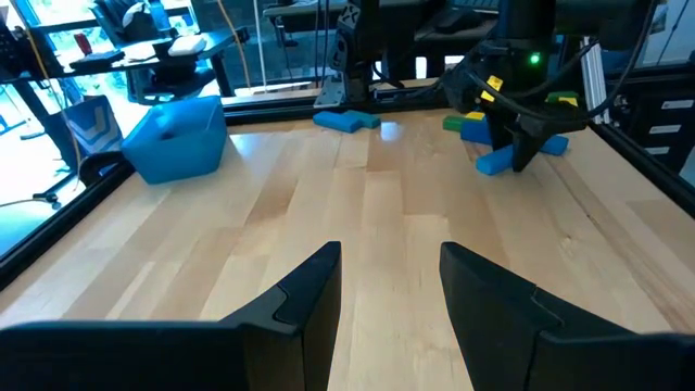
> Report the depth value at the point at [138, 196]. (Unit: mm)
504
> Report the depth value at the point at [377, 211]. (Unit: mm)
408
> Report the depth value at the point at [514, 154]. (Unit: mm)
427
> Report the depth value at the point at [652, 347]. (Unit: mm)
38
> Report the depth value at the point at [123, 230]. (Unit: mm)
436
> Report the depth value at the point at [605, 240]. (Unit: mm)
328
